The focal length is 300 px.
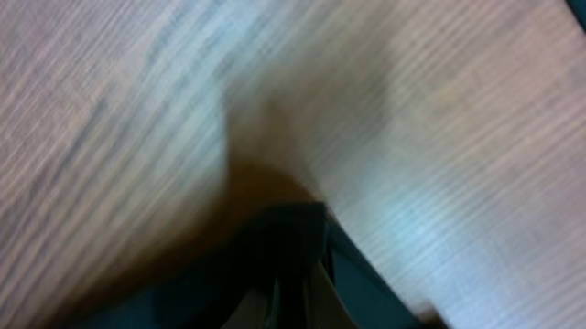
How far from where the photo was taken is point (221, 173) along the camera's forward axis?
168 mm

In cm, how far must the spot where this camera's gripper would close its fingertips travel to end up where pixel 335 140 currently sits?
8.8

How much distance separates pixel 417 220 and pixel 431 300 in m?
0.064

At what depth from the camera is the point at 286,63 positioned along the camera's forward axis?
15.1 cm

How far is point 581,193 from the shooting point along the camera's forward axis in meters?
0.179

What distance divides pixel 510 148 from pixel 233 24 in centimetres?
16.7

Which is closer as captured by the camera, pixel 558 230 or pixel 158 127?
pixel 158 127

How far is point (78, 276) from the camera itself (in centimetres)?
18.6

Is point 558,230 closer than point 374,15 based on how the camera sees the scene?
No

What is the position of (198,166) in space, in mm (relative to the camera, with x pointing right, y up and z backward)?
(-52, -2, -167)

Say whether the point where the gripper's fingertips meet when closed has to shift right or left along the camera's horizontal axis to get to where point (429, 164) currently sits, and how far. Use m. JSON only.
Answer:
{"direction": "right", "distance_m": 0.080}

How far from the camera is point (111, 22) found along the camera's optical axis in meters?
0.143

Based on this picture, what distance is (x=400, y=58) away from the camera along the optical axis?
152 mm

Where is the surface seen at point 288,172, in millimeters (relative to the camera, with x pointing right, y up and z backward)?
(-1, -5, -169)

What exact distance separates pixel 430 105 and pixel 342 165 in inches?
2.26

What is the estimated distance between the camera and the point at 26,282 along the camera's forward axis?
186 mm

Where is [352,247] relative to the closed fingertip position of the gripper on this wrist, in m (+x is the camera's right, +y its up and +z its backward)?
(0.039, -0.017, -0.089)

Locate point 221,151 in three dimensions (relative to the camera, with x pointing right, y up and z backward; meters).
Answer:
(-0.038, 0.007, -0.164)

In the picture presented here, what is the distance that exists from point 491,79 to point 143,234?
0.216 metres

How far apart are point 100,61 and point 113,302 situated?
15.0 centimetres

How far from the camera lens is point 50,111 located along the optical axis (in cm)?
15.5

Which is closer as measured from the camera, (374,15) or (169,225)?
(374,15)

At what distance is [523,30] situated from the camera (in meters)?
0.150

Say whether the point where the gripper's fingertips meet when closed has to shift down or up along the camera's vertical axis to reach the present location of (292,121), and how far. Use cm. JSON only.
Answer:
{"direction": "up", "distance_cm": 5.8}

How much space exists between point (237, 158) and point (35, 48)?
113 millimetres
